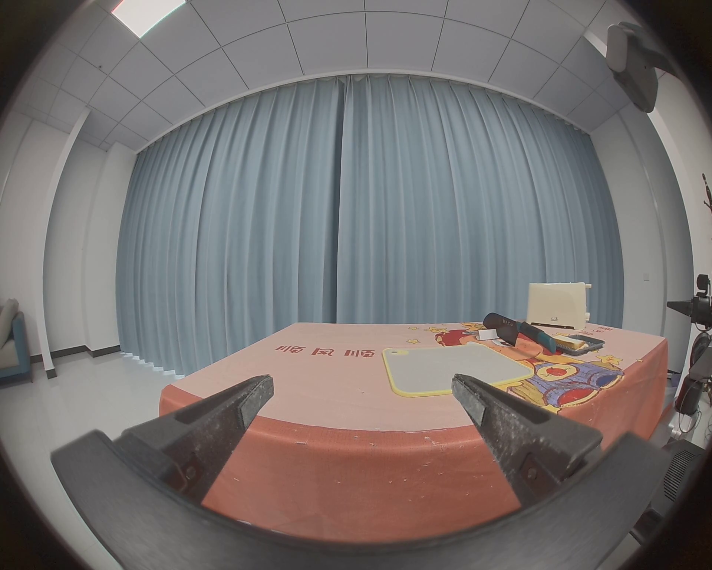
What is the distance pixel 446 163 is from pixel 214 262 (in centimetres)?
193.1

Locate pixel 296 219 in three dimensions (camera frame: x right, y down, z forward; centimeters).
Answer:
(-40.5, -43.7, 124.8)

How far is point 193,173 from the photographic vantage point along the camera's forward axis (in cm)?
136.4

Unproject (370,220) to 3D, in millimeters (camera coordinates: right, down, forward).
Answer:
(96, -407, 1214)

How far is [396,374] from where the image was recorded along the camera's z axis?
1.002 feet

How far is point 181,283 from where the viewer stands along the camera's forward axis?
4.402 feet

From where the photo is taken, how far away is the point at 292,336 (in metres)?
0.550

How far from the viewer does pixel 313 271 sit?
123.9cm

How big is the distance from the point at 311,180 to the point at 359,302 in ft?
3.024

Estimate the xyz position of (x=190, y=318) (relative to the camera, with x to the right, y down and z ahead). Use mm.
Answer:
(-1429, 301, 1336)

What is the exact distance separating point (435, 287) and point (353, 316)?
1.848ft

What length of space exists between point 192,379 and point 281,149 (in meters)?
1.615

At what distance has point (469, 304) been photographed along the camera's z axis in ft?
3.872

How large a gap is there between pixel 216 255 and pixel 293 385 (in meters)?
1.508

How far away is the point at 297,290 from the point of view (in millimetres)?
1233

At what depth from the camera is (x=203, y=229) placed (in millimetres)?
1335

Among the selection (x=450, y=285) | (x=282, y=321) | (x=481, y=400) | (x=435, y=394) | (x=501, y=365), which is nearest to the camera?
(x=481, y=400)

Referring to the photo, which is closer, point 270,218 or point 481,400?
point 481,400

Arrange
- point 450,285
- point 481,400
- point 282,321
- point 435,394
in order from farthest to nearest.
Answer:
point 282,321 → point 450,285 → point 435,394 → point 481,400

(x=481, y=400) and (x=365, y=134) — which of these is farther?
(x=365, y=134)

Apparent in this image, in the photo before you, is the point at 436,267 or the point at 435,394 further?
the point at 436,267

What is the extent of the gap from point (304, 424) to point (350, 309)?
1046 mm

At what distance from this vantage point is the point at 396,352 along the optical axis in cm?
41.3
